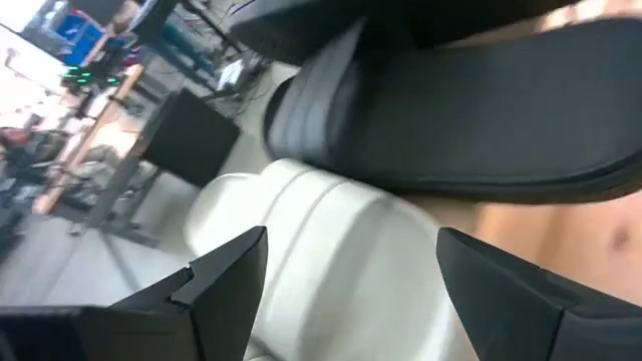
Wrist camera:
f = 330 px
Prompt: Identify the one closer to the camera: the surface at column 18, row 172 or the grey slide located at column 331, row 252.
A. the surface at column 18, row 172 B. the grey slide located at column 331, row 252
Response: B

Prompt: Identify the one closer to the camera: the surface at column 187, row 293 or the surface at column 38, row 174.
A. the surface at column 187, row 293 B. the surface at column 38, row 174
Response: A

Prompt: Identify the one closer to the camera: the surface at column 373, row 235 or the surface at column 486, row 298.
A. the surface at column 486, row 298 B. the surface at column 373, row 235
Response: A

